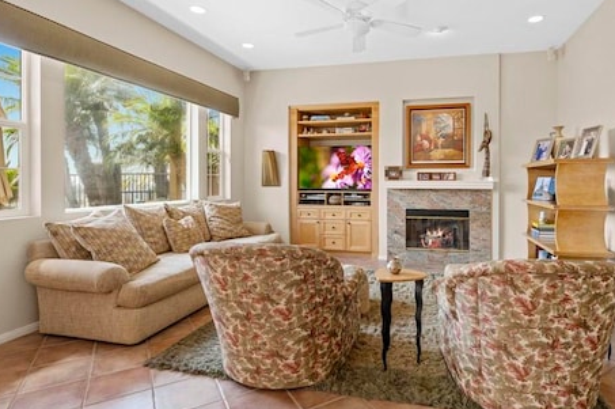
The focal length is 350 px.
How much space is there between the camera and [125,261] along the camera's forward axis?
126 inches

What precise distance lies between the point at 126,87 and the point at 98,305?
8.26 ft

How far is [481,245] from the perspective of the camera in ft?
15.8

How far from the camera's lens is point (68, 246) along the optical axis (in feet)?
10.3

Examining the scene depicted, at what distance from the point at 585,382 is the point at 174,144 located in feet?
16.0

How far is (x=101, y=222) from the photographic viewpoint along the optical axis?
3.35m

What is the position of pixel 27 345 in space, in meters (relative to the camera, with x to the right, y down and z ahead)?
(-2.02, 1.02, 2.98)

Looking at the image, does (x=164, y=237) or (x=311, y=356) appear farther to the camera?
(x=164, y=237)

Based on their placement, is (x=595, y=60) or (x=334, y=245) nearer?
(x=595, y=60)

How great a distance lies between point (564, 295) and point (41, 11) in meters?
4.11

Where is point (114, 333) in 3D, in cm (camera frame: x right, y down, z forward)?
(-139, 94, 289)

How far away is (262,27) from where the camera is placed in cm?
417

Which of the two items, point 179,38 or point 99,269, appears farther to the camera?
point 179,38

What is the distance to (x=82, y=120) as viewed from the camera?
3.75m

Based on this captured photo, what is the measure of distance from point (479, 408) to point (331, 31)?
3980 millimetres

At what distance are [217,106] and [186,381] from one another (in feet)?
12.6

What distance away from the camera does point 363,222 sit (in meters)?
5.54

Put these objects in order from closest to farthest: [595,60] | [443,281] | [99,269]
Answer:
1. [443,281]
2. [99,269]
3. [595,60]

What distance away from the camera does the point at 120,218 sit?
11.6ft

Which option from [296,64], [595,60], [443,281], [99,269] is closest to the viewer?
[443,281]

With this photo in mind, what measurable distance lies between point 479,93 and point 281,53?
292cm

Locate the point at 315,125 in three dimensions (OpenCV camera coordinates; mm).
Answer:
(176, -1339, 5894)

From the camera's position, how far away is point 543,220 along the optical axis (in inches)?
146
